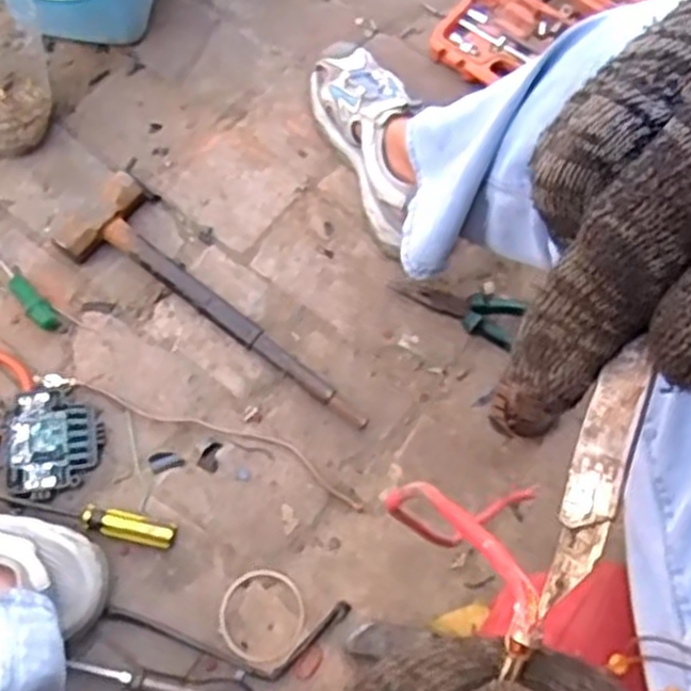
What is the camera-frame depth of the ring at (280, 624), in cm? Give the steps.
Opposite edges: (262, 568), (262, 669)
Real span across the line of sight ~ 8.9 cm
Apparent span = 669 - 568 = 101 px
Focal length ~ 830 px
Distance from the camera = focal length * real span / apparent span = 830 * 8.9 / 101 = 73.1 cm
